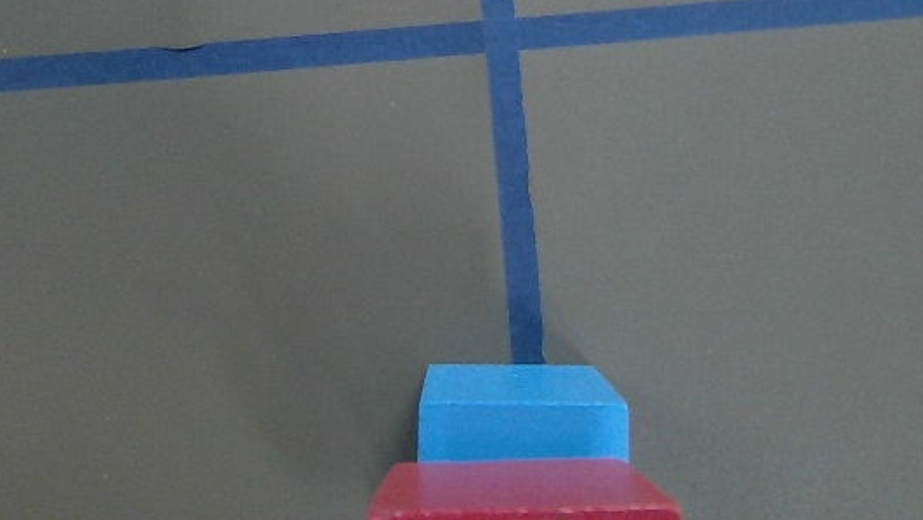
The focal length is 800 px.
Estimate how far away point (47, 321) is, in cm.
23.5
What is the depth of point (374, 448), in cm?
23.2
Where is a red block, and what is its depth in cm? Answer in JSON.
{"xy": [523, 508], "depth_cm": 13.7}
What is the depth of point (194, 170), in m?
0.239
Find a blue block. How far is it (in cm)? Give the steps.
Pixel: (523, 411)
Edges: (418, 413), (627, 413)
Apparent size = 627 - 418 = 209 px
Real size ≈ 4.9 cm
Depth = focal length × real size / apparent size = 800 × 4.9 / 209 = 18.8 cm
